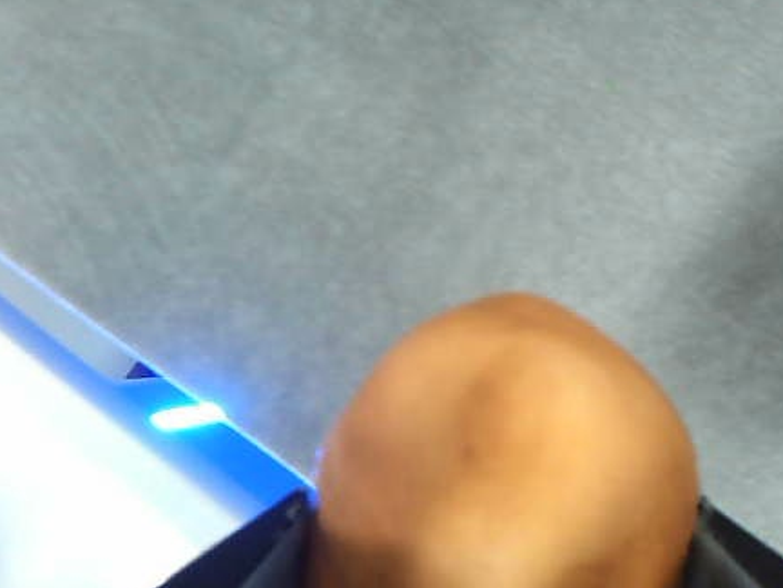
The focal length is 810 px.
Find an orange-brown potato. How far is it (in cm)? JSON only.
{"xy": [502, 529], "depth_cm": 9.7}
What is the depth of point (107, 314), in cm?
29.7
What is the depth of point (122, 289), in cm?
29.5
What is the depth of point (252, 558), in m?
0.102
